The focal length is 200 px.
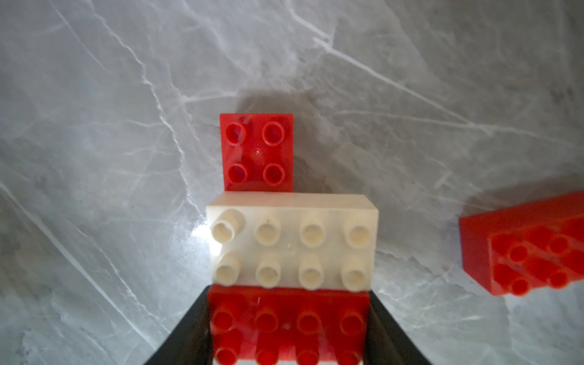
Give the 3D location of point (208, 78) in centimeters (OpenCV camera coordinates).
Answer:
(-4.1, -4.9, 10.3)

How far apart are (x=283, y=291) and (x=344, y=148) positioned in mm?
70

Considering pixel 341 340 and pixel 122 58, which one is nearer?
pixel 341 340

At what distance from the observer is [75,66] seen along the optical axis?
105mm

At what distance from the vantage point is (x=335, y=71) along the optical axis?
100mm

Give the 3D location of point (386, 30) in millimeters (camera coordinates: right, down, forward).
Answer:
(45, -66, 95)

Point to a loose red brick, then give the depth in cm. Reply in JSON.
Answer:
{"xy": [531, 249], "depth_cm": 9.2}

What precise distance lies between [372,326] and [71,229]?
17.4 cm

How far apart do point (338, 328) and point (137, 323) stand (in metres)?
0.140

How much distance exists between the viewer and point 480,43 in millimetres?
94

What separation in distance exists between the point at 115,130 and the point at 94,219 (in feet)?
0.177

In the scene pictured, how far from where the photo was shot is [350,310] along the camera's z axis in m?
0.078

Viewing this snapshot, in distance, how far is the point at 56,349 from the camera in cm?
14.7

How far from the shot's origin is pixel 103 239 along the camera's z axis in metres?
0.126

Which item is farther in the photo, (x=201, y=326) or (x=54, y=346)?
(x=54, y=346)

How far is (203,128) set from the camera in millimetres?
109

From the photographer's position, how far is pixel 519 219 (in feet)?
0.324

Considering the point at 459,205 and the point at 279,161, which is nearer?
the point at 279,161
